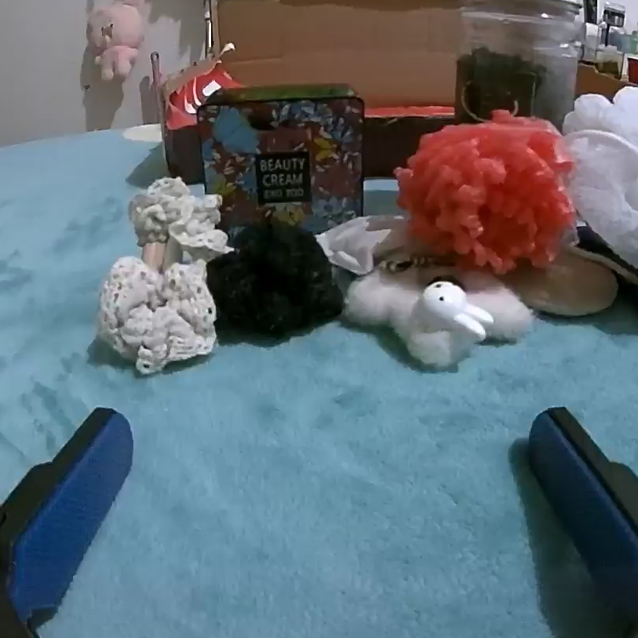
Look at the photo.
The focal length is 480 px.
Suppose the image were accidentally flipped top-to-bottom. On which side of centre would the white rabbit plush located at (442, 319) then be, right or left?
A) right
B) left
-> A
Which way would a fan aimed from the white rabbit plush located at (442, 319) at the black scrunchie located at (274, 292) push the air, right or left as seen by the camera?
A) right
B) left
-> B
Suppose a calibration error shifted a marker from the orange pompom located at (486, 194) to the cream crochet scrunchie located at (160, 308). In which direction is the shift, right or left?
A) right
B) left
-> B
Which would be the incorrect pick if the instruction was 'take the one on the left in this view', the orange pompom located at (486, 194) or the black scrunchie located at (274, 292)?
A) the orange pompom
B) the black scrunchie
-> A
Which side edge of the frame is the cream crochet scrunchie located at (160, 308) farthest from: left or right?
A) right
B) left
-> A
